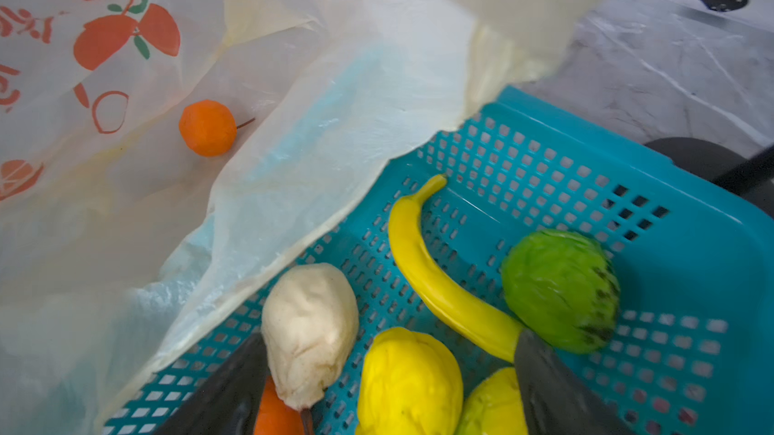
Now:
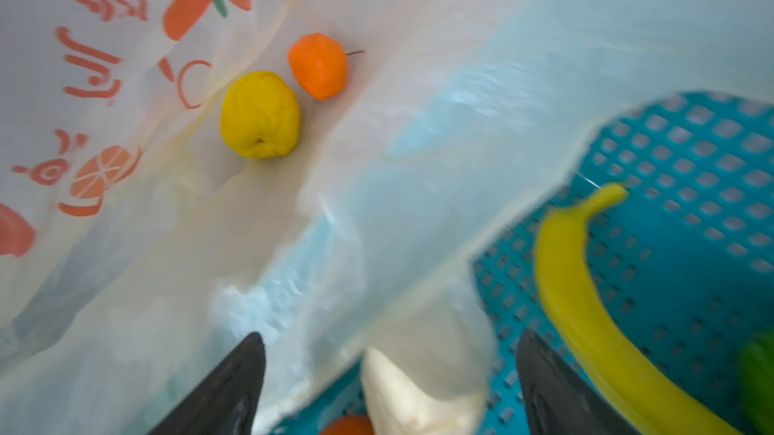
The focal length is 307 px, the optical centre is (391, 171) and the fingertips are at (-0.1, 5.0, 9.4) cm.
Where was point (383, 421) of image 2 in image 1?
[275, 357]
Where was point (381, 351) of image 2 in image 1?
[272, 296]
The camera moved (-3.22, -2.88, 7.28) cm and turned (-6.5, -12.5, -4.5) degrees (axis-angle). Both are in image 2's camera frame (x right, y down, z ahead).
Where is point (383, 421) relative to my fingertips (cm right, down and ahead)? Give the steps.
In image 1: (275, 357)
Lens distortion: small
Corrected for the turn = (275, 357) rotated by (6.5, 12.5, 4.5) degrees = (340, 297)
Shift in y = 297 - 421 = -124 px
Pixels from centre = 297 - 171 = 126 px
Depth = (focal length × move down - pixels from centre × move ahead) / shift = (307 × (-2.88) - 126 × 7.28) / (-124) = (-884.16 - 917.28) / (-124) = -1801.44 / (-124) = 14.5 cm
Right of the camera ≈ -0.4 cm
Down from the camera ≈ 11.0 cm
Offset = (right, down, depth) - fingertips = (-0.4, 11.0, 14.5) - (-0.1, 5.0, 9.4) = (-0.3, 6.0, 5.1) cm
Is that point where the fingertips would close? no
